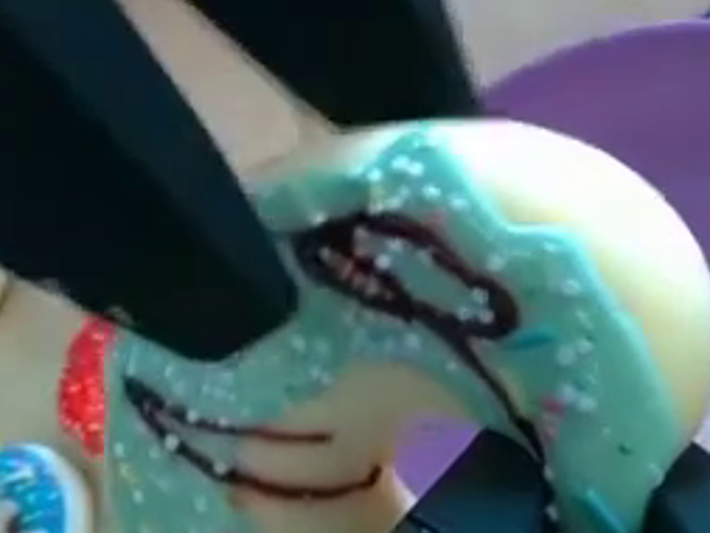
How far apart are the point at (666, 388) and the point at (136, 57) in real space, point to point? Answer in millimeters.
50
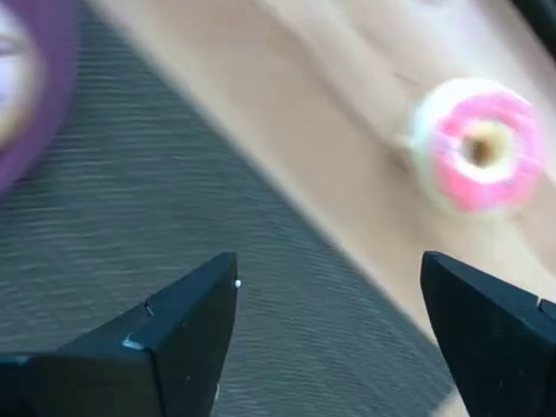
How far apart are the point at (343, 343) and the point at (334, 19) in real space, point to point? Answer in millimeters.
203
